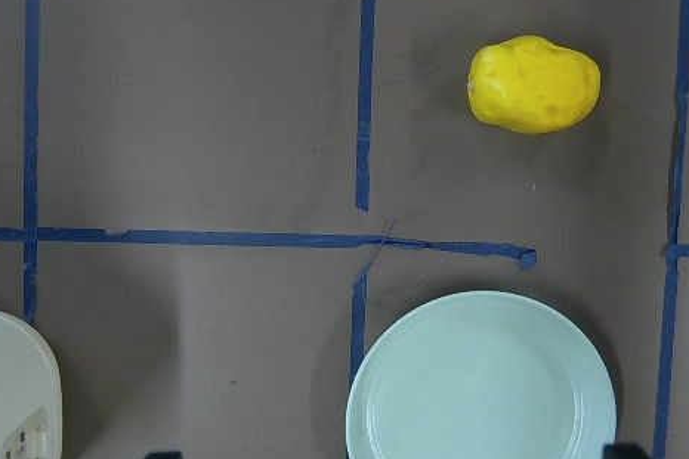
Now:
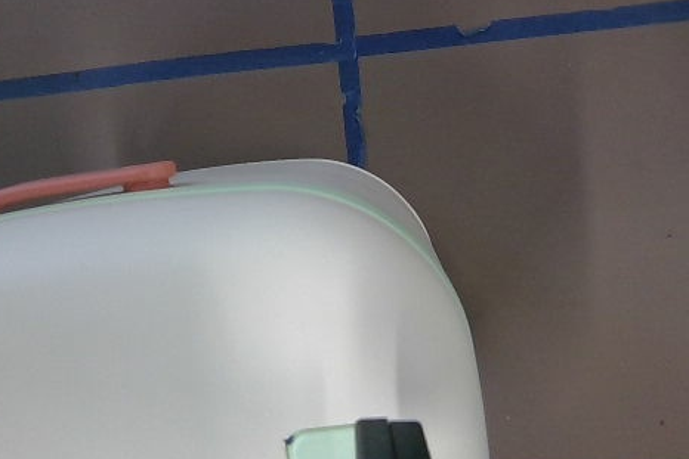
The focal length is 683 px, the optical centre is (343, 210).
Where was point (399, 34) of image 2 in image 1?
[66, 230]
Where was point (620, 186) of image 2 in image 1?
[203, 346]
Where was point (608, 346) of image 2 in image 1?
[189, 453]
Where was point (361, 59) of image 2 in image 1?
[39, 242]
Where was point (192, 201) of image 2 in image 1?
out of view
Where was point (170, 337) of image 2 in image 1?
out of view
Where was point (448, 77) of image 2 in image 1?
[96, 261]
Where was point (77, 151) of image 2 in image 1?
out of view
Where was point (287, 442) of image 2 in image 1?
out of view
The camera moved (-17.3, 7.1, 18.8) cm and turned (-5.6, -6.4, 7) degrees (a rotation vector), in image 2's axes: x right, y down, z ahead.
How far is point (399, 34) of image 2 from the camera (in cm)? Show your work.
Match in image 1: (66, 230)
Lens distortion: small
With the camera's turn undone = (66, 230) rotated by (5.6, 6.4, -7) degrees = (152, 192)
Parallax in x = 152 - 399 = -247 px
Pixels from centre = 152 - 343 = -191 px
Depth = (focal length * move right - pixels from centre * move ahead) / parallax = (683 * (-17.3) - (-191) * 18.8) / (-247) = (-11815.9 - (-3590.8)) / (-247) = -8225.1 / (-247) = 33.3 cm
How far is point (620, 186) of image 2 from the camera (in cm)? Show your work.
Match in image 1: (203, 346)
Lens distortion: small
With the camera's turn undone = (203, 346) rotated by (5.6, 6.4, -7) degrees = (295, 287)
Parallax in x = 295 - 620 = -325 px
Pixels from centre = 295 - 343 = -48 px
Depth = (focal length * move right - pixels from centre * move ahead) / parallax = (683 * (-17.3) - (-48) * 18.8) / (-325) = (-11815.9 - (-902.4)) / (-325) = -10913.5 / (-325) = 33.6 cm
